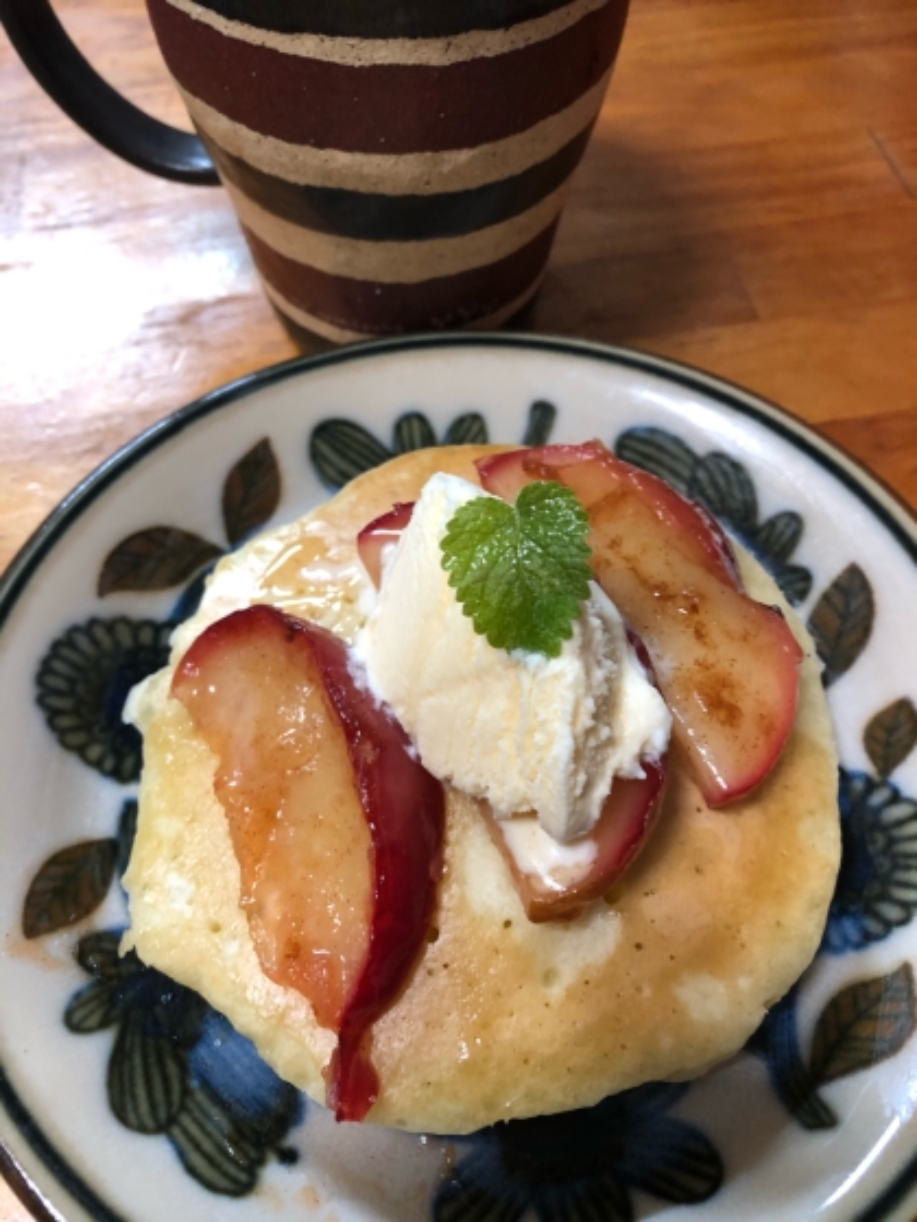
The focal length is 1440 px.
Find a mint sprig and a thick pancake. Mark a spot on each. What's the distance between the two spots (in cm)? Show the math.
Mint sprig: at (520, 566), depth ≈ 20.9 cm
Thick pancake: at (485, 945), depth ≈ 22.7 cm
Offset in the image plane ≈ 6.0 cm
Depth offset = 22.7 - 20.9 = 1.8 cm
Straight-line distance = √(offset in the image plane² + depth offset²) = √(6.0² + 1.8²) = 6.3 cm
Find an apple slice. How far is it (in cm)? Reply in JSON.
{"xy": [317, 825], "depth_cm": 22.6}
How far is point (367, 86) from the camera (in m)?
0.23
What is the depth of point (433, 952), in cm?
22.6
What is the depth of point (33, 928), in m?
0.24
